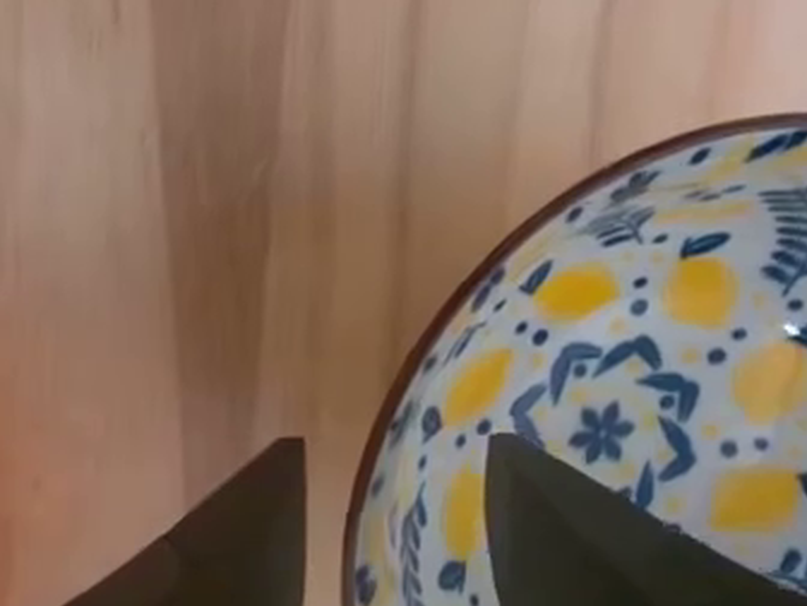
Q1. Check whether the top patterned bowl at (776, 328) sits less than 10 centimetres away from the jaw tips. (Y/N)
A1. Y.

